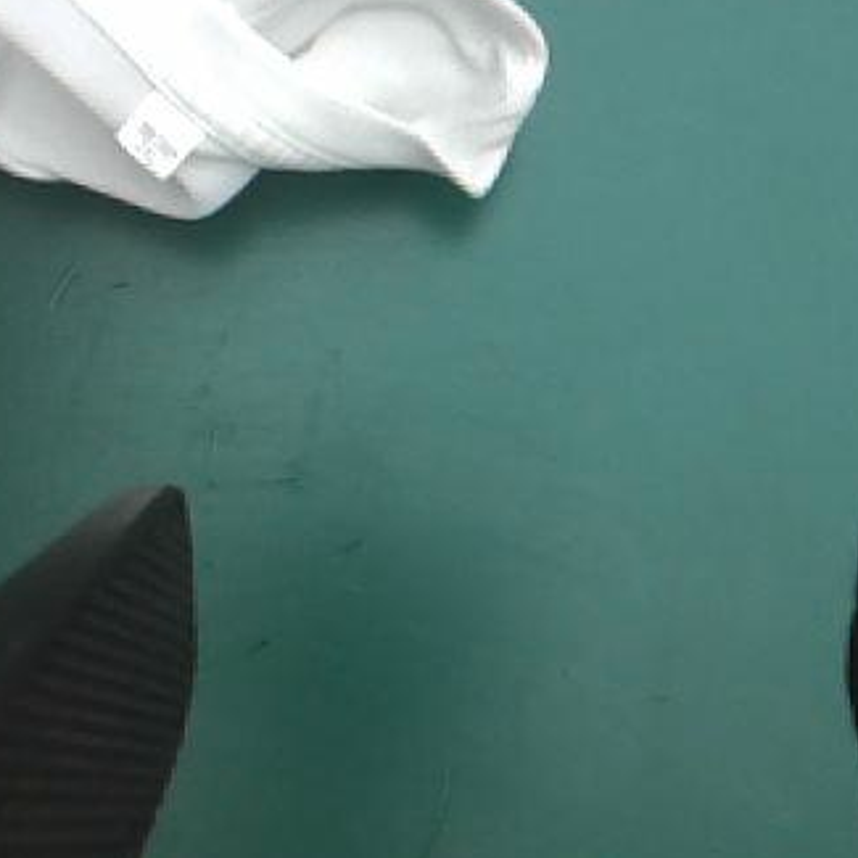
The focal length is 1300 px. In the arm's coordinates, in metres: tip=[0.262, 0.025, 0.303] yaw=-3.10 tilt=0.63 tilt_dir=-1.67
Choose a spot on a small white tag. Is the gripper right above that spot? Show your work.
Small white tag: at (159, 133)
Where the gripper would land: (423, 584)
Offset right in the image: about -0.068 m
Offset up in the image: about 0.104 m
Image right, in the arm's axes = (cos(yaw), sin(yaw)) = (cos(-3.10), sin(-3.10)) = (-0.999, -0.042)
Image up, in the arm's axes = (-sin(yaw), cos(yaw)) = (0.042, -0.999)
Move = offset right * image right + offset up * image up = -0.068 * (-0.999, -0.042) + 0.104 * (0.042, -0.999) = (0.072, -0.101) m
Goal = tip + move = (0.262, 0.025) + (0.072, -0.101) = (0.334, -0.076) m
Distance to move = sqrt(0.072^2 + (-0.101)^2) = 0.124 m
Lined up (within 0.02 m)? 0.124 >= 0.02, so no
